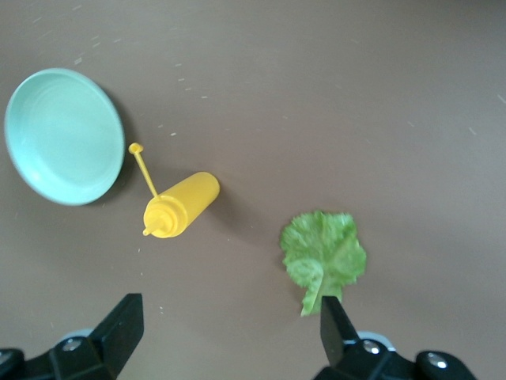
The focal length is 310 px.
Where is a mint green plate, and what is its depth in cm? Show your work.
Pixel: (64, 130)
Edge pixels: (33, 74), (95, 199)
Span in the image = √((95 − 33)² + (199 − 74)²) = 140 px
True span ≈ 19.9 cm
Depth = focal length × true span / span in the image = 310 × 19.9 / 140 = 44.1 cm
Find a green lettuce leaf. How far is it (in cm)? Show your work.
Pixel: (326, 257)
Edge pixels: (308, 213), (338, 297)
Span in the image = √((338 − 308)² + (297 − 213)²) = 89 px
True span ≈ 13.7 cm
Depth = focal length × true span / span in the image = 310 × 13.7 / 89 = 47.7 cm
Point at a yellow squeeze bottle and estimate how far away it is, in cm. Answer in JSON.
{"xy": [171, 211], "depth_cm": 30.9}
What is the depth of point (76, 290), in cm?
55.0
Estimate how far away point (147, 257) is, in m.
0.507
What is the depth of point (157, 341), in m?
0.545
